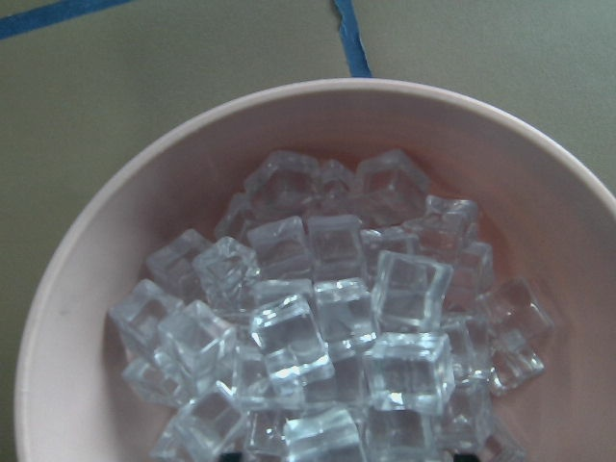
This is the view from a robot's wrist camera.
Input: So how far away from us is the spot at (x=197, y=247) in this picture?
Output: approx. 0.182 m
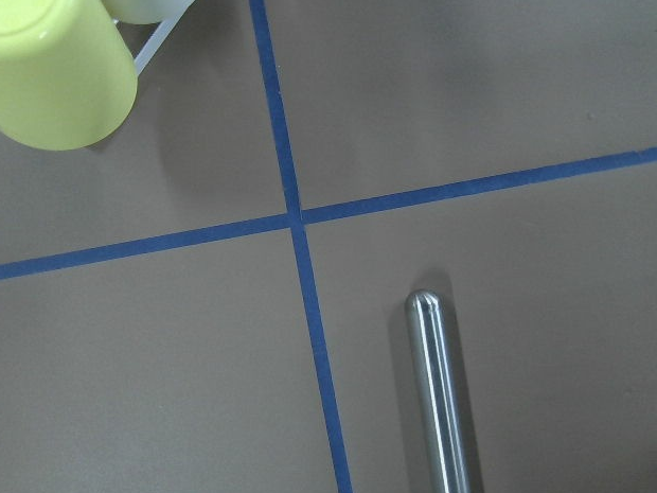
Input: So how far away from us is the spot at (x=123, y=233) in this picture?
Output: approx. 0.330 m
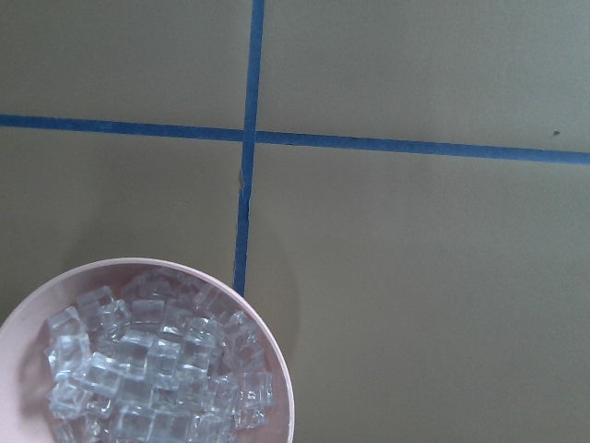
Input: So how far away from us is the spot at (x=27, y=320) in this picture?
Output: approx. 0.281 m
